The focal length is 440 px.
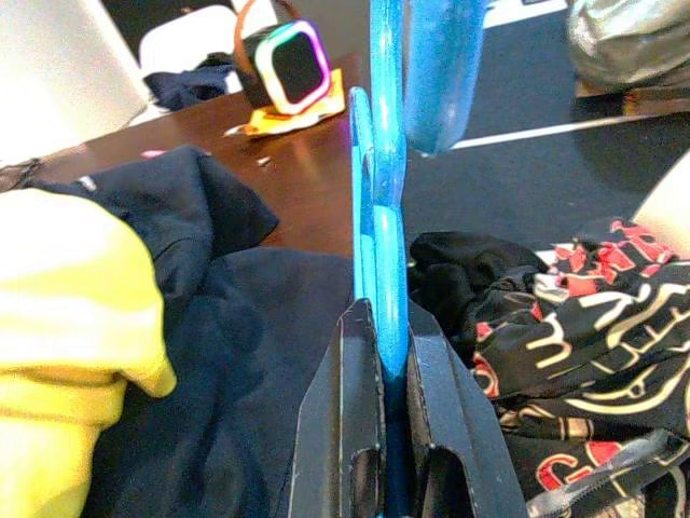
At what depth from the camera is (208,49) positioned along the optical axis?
1124 millimetres

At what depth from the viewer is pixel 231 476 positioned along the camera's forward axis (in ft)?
0.555

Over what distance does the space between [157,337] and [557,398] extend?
290 millimetres

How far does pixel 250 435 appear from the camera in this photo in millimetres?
187

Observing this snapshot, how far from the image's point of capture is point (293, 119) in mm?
496

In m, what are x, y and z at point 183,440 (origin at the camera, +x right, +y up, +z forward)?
(-0.065, -0.077, 0.177)

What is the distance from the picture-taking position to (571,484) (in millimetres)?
315

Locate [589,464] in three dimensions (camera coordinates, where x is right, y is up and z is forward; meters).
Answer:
(0.174, -0.151, 0.308)

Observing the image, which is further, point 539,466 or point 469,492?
point 539,466

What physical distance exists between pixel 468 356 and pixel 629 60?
4.313 feet

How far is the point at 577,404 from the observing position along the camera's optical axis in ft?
1.040

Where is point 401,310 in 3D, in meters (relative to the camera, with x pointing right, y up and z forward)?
(0.011, -0.011, 0.084)

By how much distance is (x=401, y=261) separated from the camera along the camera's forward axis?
0.087 metres

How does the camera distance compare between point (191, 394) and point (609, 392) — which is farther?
point (609, 392)

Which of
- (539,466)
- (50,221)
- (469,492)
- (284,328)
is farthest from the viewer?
(539,466)

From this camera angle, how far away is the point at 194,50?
112.4 centimetres

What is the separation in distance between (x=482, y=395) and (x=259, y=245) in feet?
0.934

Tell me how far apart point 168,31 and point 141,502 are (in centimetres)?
120.8

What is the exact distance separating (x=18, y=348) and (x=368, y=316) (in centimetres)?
13.5

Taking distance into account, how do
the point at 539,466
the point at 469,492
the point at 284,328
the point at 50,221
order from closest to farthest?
the point at 469,492, the point at 50,221, the point at 284,328, the point at 539,466

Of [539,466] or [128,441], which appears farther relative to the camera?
[539,466]

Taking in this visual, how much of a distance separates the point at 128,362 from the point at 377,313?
123 mm

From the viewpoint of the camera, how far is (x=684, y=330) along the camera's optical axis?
31.0cm
